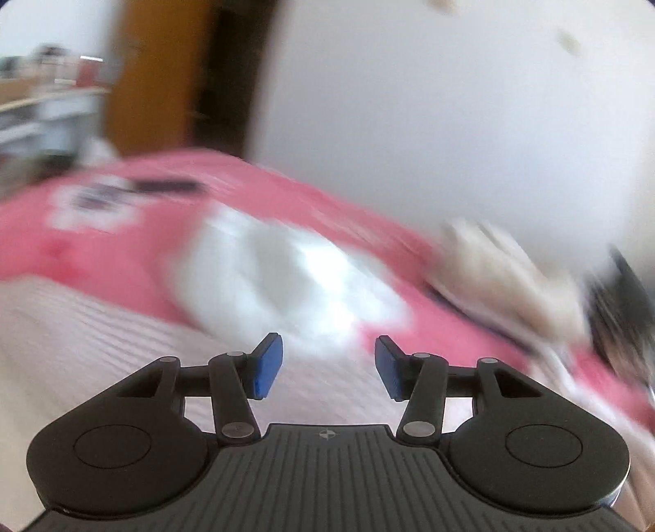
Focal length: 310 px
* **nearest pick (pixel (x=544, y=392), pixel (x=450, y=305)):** pixel (x=544, y=392)
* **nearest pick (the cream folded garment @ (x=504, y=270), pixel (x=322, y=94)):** the cream folded garment @ (x=504, y=270)
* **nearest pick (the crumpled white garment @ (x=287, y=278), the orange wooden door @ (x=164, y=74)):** the crumpled white garment
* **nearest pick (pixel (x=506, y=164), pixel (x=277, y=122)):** pixel (x=506, y=164)
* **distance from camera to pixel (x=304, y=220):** 52.5 cm
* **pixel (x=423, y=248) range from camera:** 54.9 cm
